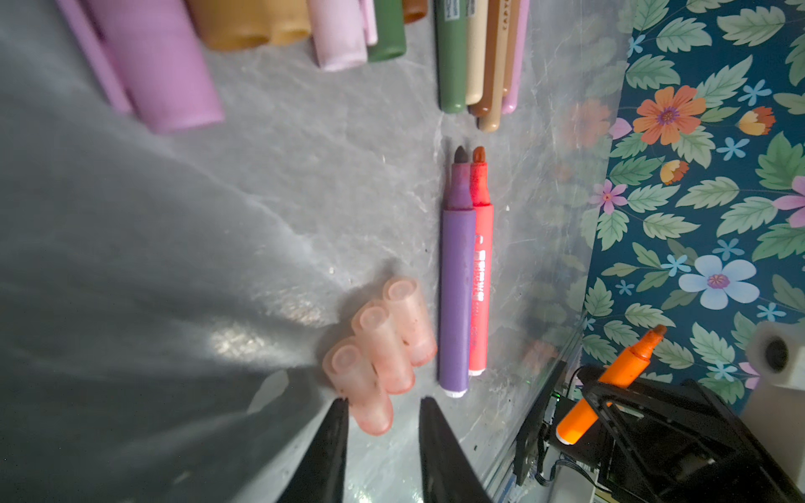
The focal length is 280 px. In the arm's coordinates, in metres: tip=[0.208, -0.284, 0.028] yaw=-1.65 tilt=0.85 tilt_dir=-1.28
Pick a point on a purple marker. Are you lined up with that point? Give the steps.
Purple marker: pixel (459, 213)
Going straight down, the gripper lands at: (368, 406)
Offset right in the image ≈ 0.057 m
Offset up in the image ≈ 0.061 m
Image right, in the arm's axes = (cos(yaw), sin(yaw)) = (cos(-1.65), sin(-1.65)) = (-0.079, -0.997)
Image up, in the arm's axes = (-sin(yaw), cos(yaw)) = (0.997, -0.079)
Move = offset right × image right + offset up × image up = 0.057 × (-0.079, -0.997) + 0.061 × (0.997, -0.079) = (0.056, -0.062) m
New position = tip + move = (0.208, -0.284) + (0.056, -0.062) = (0.264, -0.346) m
Distance to move = √(0.056² + (-0.062)²) = 0.084 m
Lined up (within 0.02 m)? 0.084 ≥ 0.02, so no
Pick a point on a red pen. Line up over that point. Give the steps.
Red pen: pixel (479, 191)
Going straight down, the gripper lands at: (368, 406)
Offset right in the image ≈ 0.075 m
Offset up in the image ≈ 0.071 m
Image right, in the arm's axes = (cos(yaw), sin(yaw)) = (cos(-1.65), sin(-1.65)) = (-0.079, -0.997)
Image up, in the arm's axes = (-sin(yaw), cos(yaw)) = (0.997, -0.079)
Move = offset right × image right + offset up × image up = 0.075 × (-0.079, -0.997) + 0.071 × (0.997, -0.079) = (0.065, -0.080) m
New position = tip + move = (0.208, -0.284) + (0.065, -0.080) = (0.273, -0.364) m
Distance to move = √(0.065² + (-0.080)²) = 0.103 m
Lined up before the move (within 0.02 m)? 0.103 ≥ 0.02, so no
